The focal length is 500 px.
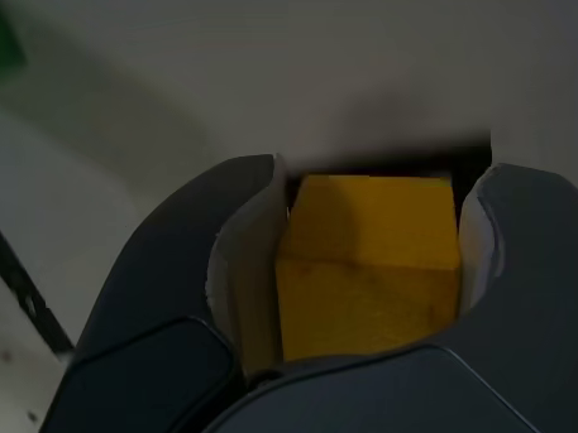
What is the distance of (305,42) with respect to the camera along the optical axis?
20.5 centimetres

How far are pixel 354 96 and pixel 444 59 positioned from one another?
0.129 ft

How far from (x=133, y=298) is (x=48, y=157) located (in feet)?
0.654

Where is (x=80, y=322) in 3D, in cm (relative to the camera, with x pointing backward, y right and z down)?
(-31.6, -13.4, 6.8)

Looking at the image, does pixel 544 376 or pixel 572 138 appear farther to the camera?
pixel 572 138

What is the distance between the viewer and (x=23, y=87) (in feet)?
0.766

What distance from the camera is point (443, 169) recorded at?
0.227 metres

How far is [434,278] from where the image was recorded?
4.21 inches

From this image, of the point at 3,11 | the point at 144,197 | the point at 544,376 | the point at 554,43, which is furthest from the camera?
the point at 144,197

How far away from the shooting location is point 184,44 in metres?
0.212

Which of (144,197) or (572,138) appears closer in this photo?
(572,138)

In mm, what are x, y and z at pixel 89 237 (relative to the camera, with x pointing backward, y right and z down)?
(-278, -113, 12)

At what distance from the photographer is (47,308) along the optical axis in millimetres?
314

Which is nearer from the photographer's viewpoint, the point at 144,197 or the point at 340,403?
the point at 340,403

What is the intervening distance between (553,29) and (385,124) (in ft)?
0.243

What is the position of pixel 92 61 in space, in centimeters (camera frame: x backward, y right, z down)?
(-22.2, -8.9, -7.1)

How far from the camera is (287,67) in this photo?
0.212 metres

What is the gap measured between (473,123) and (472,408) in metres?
0.176

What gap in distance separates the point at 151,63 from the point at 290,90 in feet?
0.209

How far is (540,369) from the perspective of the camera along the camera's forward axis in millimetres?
64

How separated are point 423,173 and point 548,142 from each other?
54mm

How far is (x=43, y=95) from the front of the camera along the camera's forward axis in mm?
234

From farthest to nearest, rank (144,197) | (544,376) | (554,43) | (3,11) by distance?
1. (144,197)
2. (3,11)
3. (554,43)
4. (544,376)
